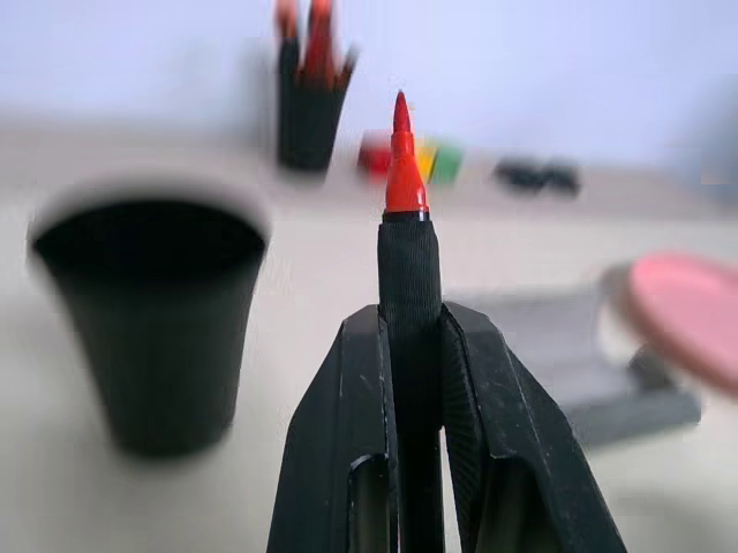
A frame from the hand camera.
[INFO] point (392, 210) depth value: 99 millimeters.
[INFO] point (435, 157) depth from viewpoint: 573 millimeters.
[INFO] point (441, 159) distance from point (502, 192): 97 millimeters.
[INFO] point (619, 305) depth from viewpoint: 421 millimeters.
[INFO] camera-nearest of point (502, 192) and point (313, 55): Point (313, 55).
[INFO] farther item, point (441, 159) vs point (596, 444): Point (441, 159).
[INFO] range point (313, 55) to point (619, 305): 376 millimeters.
